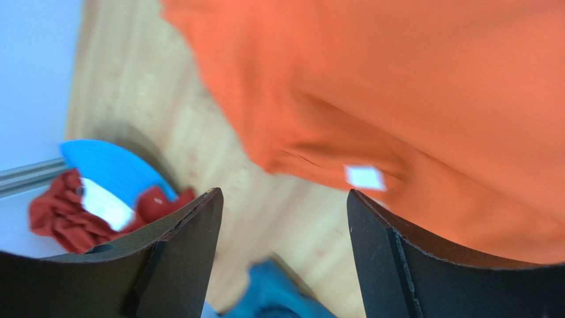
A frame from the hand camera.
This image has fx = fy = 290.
Point (462,280) lies at roughly 52mm from the camera.
Point (322,189) lies at roughly 297mm from the camera.
Point (533,238) lies at roughly 222mm from the camera.
Point (247,63) lies at roughly 295mm from the camera.
Point (539,23) lies at roughly 188mm from the camera.
